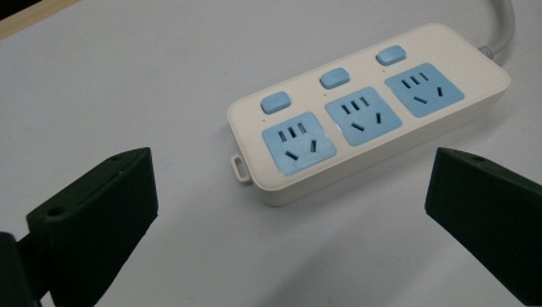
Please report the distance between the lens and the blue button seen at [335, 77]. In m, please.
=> 0.179m
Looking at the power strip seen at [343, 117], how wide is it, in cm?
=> 7.4cm
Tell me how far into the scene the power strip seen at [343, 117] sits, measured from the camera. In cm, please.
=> 16.6cm
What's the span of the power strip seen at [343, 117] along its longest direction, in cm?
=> 17.5cm
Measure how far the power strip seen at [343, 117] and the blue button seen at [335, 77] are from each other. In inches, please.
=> 1.2in
